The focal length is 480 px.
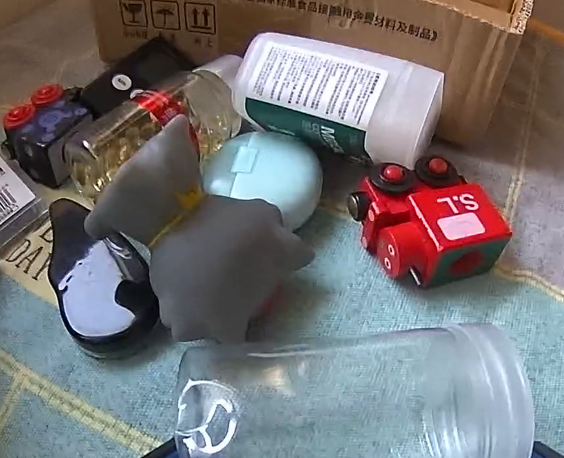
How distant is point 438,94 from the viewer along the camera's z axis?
0.603 ft

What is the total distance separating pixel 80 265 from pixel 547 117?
28.6cm

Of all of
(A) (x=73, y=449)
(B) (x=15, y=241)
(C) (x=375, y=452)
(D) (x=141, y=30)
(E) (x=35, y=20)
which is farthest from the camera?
(E) (x=35, y=20)

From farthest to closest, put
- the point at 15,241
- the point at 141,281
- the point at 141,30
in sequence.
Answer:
the point at 141,30, the point at 15,241, the point at 141,281

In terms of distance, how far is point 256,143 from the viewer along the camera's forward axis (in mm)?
216

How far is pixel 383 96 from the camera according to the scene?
0.18 metres

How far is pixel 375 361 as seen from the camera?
0.394 ft

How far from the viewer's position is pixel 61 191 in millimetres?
230

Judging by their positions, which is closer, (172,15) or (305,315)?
(305,315)

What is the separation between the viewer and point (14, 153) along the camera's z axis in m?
0.23

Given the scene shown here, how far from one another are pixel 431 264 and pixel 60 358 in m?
0.14

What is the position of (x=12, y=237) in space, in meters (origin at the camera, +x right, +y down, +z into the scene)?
(-0.129, -0.002, 0.208)

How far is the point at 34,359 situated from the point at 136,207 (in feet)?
0.25

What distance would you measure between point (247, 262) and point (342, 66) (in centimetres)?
9.0

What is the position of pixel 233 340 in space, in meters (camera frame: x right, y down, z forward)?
(-0.016, 0.036, 0.157)

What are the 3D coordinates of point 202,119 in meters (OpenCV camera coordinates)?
(-0.035, -0.048, 0.210)

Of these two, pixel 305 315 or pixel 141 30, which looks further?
pixel 141 30

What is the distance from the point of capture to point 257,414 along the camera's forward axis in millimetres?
110

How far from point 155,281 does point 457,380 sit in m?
0.10

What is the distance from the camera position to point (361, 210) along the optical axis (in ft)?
0.64

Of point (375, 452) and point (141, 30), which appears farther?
point (141, 30)

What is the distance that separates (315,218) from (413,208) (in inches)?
1.86

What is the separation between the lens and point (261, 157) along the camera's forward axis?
0.21m
